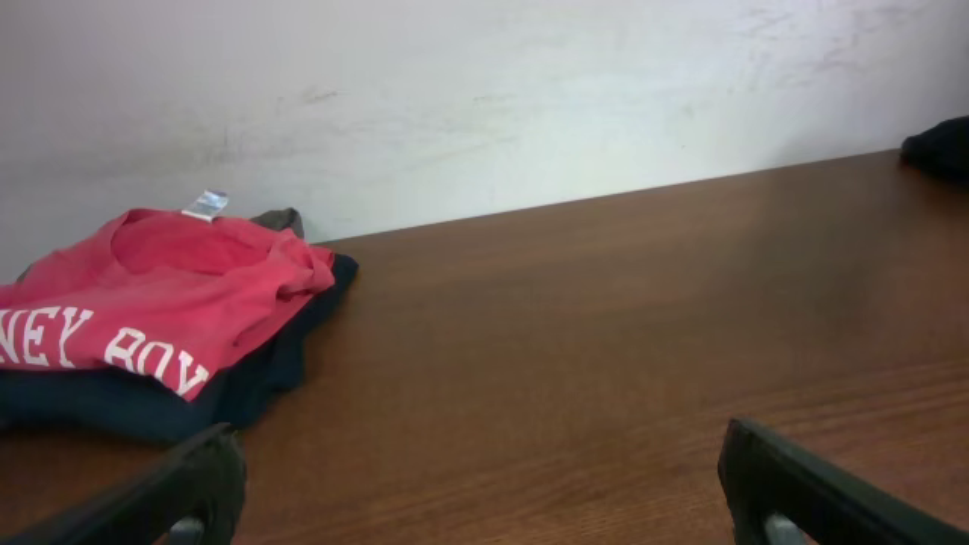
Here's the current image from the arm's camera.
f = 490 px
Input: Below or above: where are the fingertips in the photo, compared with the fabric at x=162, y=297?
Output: below
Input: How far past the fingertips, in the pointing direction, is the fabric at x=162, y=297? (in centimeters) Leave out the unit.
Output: 22.8
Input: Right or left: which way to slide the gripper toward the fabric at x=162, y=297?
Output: left
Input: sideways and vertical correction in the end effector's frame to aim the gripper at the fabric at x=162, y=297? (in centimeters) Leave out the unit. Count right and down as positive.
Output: -22.6, 9.3
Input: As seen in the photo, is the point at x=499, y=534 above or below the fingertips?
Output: below
